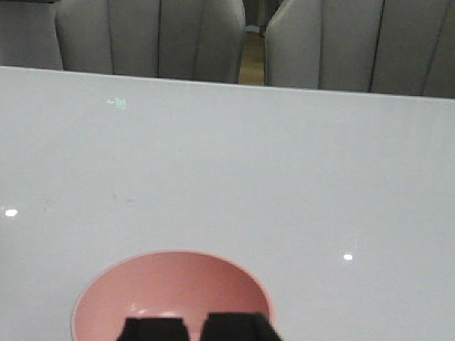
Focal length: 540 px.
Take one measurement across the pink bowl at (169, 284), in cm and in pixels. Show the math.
Real size ≈ 13.2 cm
Edge pixels: (72, 325), (257, 282)
Size in pixels = √((257 − 72)² + (325 − 282)²) = 190 px
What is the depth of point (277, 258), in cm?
50.5
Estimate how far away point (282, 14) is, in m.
1.178
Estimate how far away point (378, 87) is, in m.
1.244
